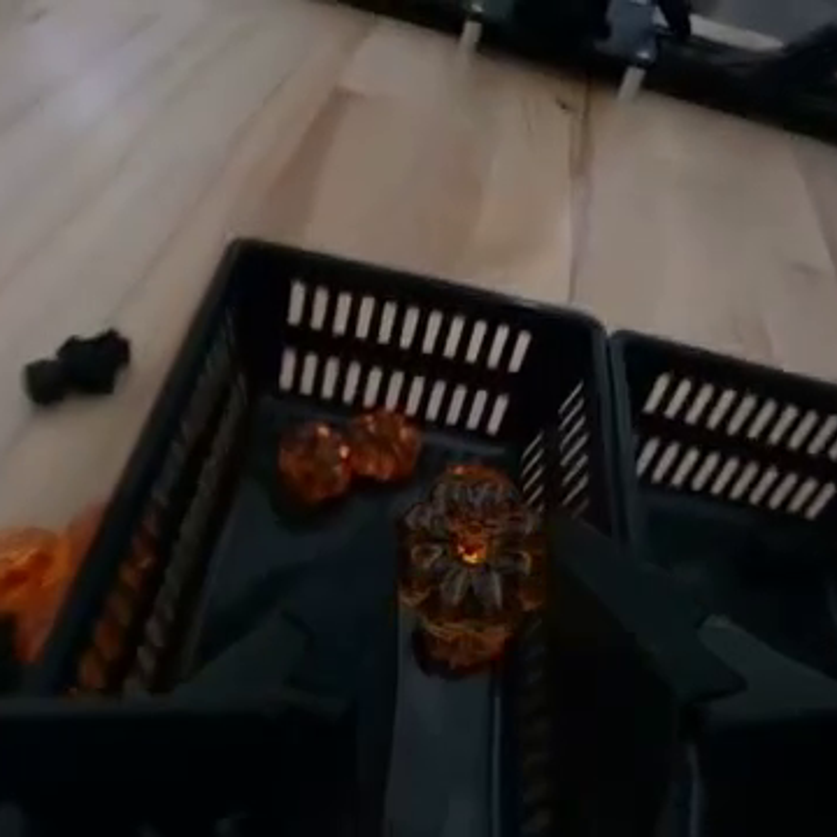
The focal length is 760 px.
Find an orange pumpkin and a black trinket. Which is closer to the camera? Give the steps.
Orange pumpkin: pixel (470, 566), depth ≈ 10.6 cm
Black trinket: pixel (80, 366), depth ≈ 23.7 cm
Compare the depths: 10.6 < 23.7
Closer to the camera: orange pumpkin
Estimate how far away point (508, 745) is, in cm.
19.0
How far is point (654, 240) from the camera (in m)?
0.371
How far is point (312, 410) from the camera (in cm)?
24.9
